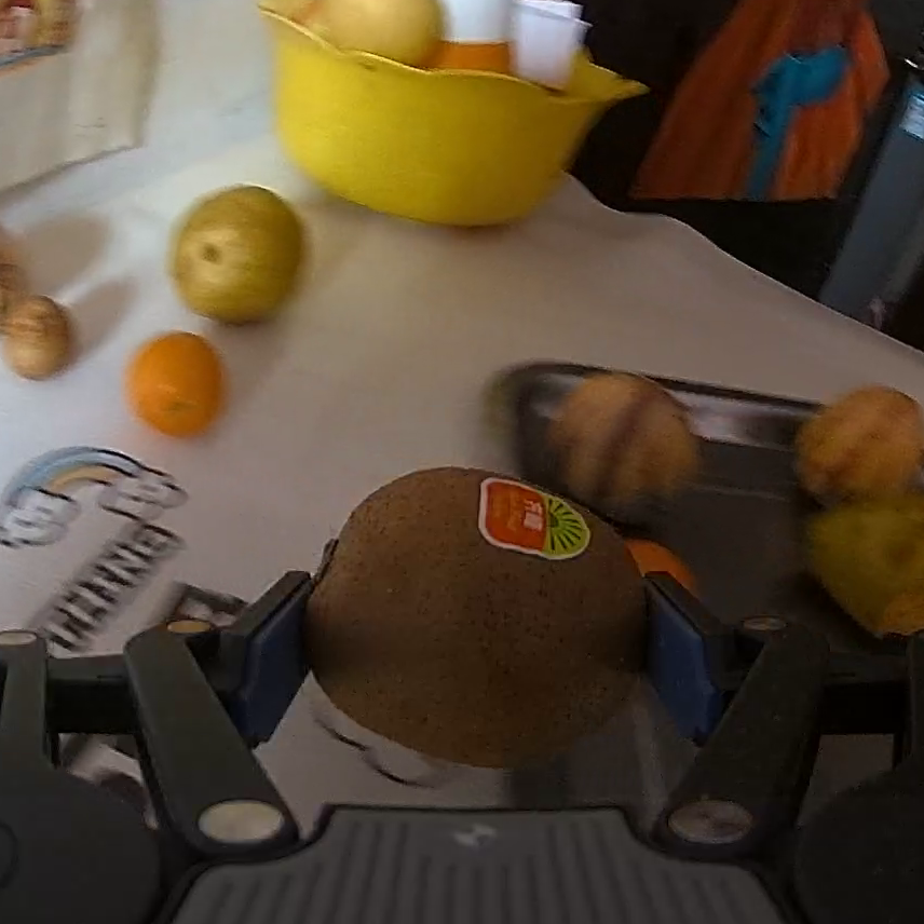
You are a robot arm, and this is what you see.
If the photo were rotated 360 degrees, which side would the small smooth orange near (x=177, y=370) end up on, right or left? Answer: Left.
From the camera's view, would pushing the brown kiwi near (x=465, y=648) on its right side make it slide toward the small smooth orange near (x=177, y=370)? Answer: Yes.
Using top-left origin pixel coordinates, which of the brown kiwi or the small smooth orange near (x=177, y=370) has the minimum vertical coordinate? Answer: The small smooth orange.
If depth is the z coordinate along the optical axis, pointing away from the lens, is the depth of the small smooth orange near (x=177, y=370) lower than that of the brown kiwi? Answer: No.
